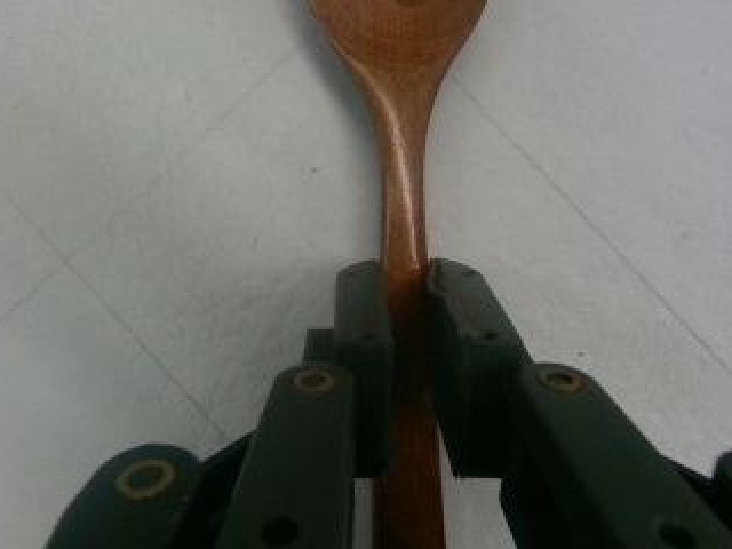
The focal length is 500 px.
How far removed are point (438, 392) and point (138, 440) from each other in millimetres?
73

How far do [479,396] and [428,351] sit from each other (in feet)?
0.061

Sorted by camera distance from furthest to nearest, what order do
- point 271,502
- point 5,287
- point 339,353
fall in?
point 5,287 → point 339,353 → point 271,502

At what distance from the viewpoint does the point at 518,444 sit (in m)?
0.070

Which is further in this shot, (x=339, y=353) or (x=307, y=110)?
(x=307, y=110)

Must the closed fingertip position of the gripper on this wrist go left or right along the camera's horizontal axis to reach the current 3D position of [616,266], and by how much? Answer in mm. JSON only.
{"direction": "right", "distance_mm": 51}

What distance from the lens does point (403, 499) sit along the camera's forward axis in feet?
0.283

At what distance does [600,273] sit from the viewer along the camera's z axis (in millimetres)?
117

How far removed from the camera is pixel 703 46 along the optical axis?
0.385 feet

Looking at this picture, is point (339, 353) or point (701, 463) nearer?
point (339, 353)

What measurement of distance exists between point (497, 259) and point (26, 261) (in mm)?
109

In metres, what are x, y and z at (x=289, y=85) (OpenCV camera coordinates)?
(-0.018, -0.044, 0.114)

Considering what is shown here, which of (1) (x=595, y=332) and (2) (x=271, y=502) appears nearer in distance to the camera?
(2) (x=271, y=502)

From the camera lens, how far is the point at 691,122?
0.385ft

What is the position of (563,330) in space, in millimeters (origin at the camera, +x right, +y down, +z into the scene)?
(46, 13, 116)

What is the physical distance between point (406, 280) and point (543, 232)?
4.3 centimetres

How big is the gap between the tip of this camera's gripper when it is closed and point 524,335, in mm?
31

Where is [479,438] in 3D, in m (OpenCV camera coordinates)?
(0.017, 0.024, 0.073)

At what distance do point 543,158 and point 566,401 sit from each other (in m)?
0.069

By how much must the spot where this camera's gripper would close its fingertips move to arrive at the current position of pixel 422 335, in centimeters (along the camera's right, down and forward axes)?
(0.3, 0.5, -2.1)

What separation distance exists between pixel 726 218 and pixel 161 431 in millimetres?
141

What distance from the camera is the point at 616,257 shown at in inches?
4.59

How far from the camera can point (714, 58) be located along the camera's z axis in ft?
0.385

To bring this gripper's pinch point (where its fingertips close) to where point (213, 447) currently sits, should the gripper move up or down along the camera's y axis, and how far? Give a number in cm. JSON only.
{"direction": "down", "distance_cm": 3.3}

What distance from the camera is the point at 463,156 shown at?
0.116 meters

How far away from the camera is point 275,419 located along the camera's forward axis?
0.201ft

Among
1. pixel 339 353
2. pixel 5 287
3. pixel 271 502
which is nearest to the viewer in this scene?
pixel 271 502
